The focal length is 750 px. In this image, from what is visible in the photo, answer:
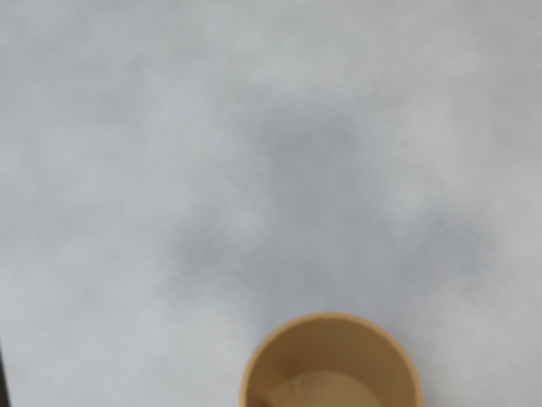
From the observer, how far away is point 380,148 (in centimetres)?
54.6

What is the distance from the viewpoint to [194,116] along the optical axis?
0.561m

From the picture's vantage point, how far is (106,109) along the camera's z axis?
0.565 m

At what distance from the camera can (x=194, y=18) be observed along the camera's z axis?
23.79 inches

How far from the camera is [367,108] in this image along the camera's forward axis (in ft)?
1.844

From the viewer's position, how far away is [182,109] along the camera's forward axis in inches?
22.19

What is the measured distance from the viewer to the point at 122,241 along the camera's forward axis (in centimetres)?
51.4
